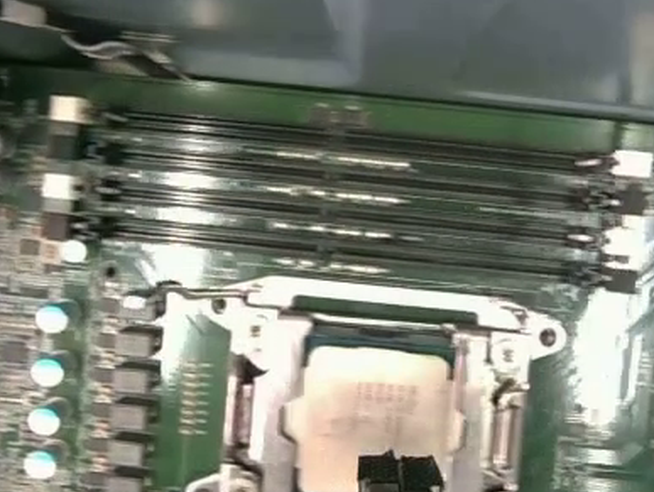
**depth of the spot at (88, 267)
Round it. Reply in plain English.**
20 centimeters from the camera.

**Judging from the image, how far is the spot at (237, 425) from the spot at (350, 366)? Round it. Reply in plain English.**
Just about 4 centimeters.

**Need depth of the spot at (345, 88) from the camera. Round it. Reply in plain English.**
Roughly 19 centimeters.

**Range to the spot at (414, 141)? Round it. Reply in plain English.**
19 centimeters, roughly.

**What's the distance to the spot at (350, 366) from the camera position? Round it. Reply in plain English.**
The camera is 19 centimeters from the spot at (350, 366).

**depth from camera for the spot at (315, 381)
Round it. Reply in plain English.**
That's 19 centimeters.

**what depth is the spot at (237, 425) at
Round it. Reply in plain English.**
About 19 centimeters from the camera.

